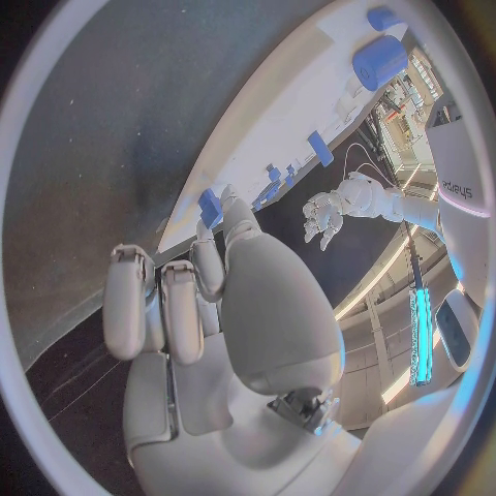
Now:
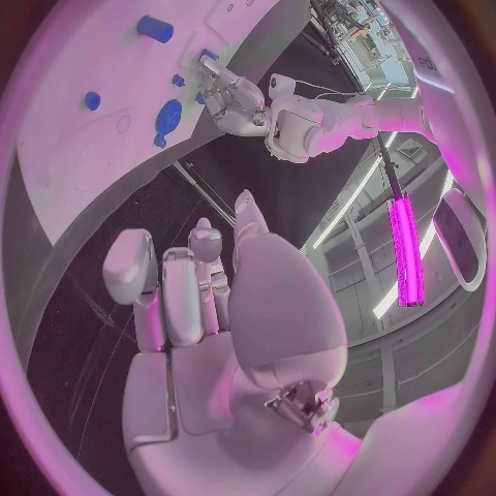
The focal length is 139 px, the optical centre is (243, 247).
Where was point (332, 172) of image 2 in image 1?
[361, 254]
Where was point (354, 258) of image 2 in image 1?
[370, 341]
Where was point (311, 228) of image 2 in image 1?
[334, 305]
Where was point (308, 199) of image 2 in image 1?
[336, 277]
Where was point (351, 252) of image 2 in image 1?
[367, 335]
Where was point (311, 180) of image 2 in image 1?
[342, 259]
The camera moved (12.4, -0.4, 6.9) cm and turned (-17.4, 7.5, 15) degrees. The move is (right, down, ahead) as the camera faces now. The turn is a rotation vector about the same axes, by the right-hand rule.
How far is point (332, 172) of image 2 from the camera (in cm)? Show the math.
Match in image 1: (361, 254)
Lens distortion: too large to triangulate
Depth by eye ≈ 110.9 cm
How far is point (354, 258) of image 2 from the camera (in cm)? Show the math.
Match in image 1: (370, 341)
Lens distortion: too large to triangulate
Depth by eye ≈ 227.5 cm
